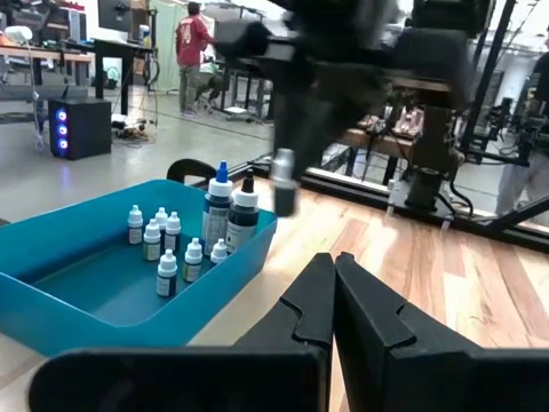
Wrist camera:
If this photo were printed on thin paper and viewed from the printed side, on which side would the white cap at [161, 216] be: right or left? left
Suppose a camera move to centre the white cap at [161, 216] is too large. Which side of centre will the white cap at [161, 216] end up on, right or left? right
